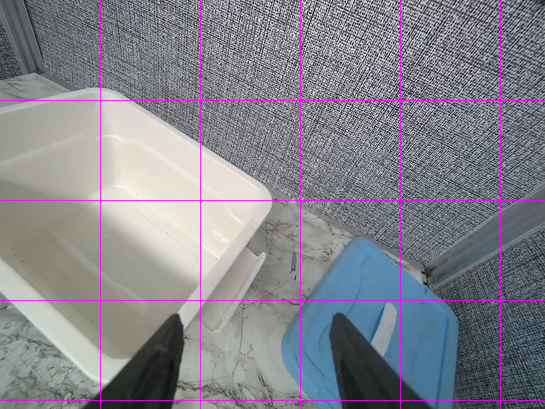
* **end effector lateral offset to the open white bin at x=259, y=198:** right by 0.6 centimetres
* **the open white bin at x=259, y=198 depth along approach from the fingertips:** 21.1 centimetres
